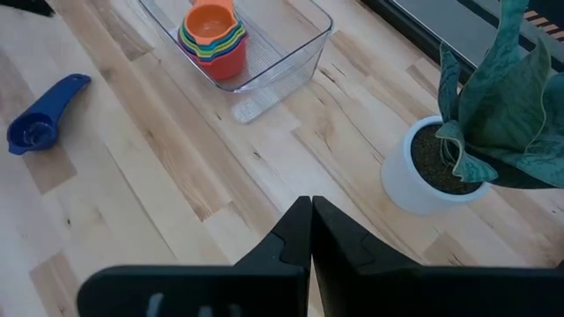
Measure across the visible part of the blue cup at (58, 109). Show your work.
Real size ~ 13.0 cm
Opposite edges: (11, 152), (90, 82)
Size in the image = sqrt((90 - 11)**2 + (152 - 82)**2) = 106 px
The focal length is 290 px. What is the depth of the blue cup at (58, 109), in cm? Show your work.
Depth = focal length * real size / size in the image = 290 * 13.0 / 106 = 35.6 cm
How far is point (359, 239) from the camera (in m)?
0.07
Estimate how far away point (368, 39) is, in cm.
44.8
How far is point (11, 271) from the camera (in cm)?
30.9
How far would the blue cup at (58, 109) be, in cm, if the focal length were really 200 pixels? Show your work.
Depth = focal length * real size / size in the image = 200 * 13.0 / 106 = 24.5 cm
